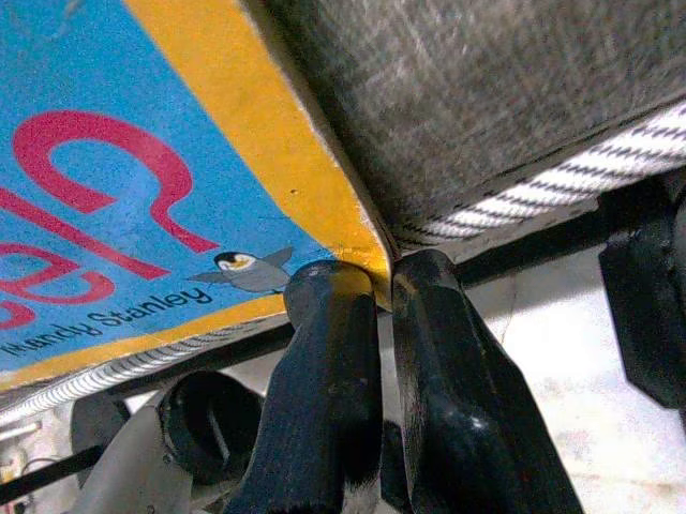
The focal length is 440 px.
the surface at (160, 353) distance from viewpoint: 17.2 cm
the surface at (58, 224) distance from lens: 8.6 cm
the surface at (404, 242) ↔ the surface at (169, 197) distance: 5.3 cm
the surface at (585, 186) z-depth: 8.2 cm
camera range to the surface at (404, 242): 10.4 cm
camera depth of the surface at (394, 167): 8.4 cm
